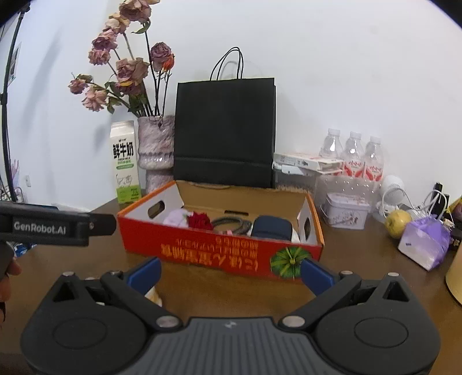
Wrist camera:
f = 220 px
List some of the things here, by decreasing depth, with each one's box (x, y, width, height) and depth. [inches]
- milk carton: [110, 121, 31, 82], 19.6 in
- clear plastic bottle: [319, 128, 24, 30], 19.6 in
- clear plastic bottle: [342, 132, 22, 45], 19.3 in
- black paper bag: [174, 78, 102, 109], 18.6 in
- clear plastic bottle: [364, 136, 20, 46], 18.2 in
- white flat box: [321, 193, 49, 37], 17.4 in
- dried rose: [68, 79, 20, 15], 17.2 in
- dried rose: [115, 82, 26, 13], 16.3 in
- dried rose: [82, 85, 26, 27], 16.0 in
- dried rose: [88, 48, 23, 17], 15.2 in
- yellow fruit: [385, 209, 27, 30], 14.9 in
- dried rose: [116, 57, 33, 29], 14.7 in
- dried rose: [150, 42, 22, 30], 14.4 in
- red flower: [187, 212, 26, 18], 14.3 in
- dried rose: [162, 54, 13, 17], 13.4 in
- red cardboard box: [118, 181, 206, 99], 12.5 in

